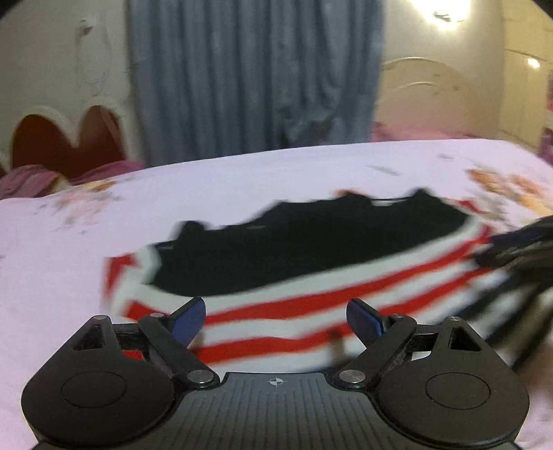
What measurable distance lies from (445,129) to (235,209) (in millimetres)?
2159

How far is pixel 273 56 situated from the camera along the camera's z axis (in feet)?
3.740

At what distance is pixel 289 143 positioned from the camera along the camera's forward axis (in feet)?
4.682

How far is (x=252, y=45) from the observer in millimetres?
1096

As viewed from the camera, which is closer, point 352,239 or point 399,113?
point 352,239

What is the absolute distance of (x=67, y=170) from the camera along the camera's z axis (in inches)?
45.68

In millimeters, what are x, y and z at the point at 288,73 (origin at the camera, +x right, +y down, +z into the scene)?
(64, -928, 1219)

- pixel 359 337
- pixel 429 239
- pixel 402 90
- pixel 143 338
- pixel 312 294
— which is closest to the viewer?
pixel 143 338

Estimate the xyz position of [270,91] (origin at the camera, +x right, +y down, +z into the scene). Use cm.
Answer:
(-3.6, -82.8, 126.6)

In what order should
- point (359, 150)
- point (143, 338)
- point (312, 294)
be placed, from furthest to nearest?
point (359, 150)
point (312, 294)
point (143, 338)

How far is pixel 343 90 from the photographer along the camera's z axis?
124.3 centimetres

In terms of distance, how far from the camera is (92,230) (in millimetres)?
289

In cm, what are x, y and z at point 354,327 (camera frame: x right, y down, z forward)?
(4.0, 4.6, 12.6)

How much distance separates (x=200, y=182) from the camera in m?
0.383

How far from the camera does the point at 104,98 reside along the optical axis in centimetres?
106.1

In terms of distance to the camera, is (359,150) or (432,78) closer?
(359,150)

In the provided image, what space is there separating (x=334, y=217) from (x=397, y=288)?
4.62 inches

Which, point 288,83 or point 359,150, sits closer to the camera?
point 359,150

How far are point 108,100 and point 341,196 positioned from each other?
148.2 cm

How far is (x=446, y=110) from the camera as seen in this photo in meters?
1.563

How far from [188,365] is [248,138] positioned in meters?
1.477

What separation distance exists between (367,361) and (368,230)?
0.219 meters

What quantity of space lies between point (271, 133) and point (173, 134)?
1.854ft
